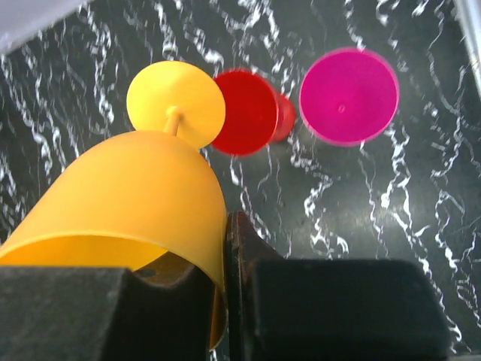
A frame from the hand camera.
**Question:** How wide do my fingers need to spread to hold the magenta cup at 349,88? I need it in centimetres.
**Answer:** 8.3 cm

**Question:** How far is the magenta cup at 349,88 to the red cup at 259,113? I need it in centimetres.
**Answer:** 9.2 cm

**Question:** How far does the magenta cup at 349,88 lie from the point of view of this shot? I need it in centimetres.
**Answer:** 29.1 cm

